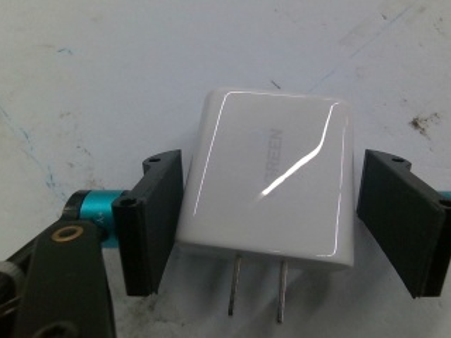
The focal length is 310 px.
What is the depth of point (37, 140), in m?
0.118
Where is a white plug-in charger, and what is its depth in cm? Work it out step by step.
Pixel: (267, 210)
Edge pixels: (184, 198), (352, 214)
Span in pixels = √((352 - 184)² + (214 - 198)²) = 169 px
Real span ≈ 4.1 cm
Depth = focal length · real span / span in pixels = 310 · 4.1 / 169 = 7.5 cm
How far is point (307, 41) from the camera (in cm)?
13.4
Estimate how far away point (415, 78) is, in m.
0.125
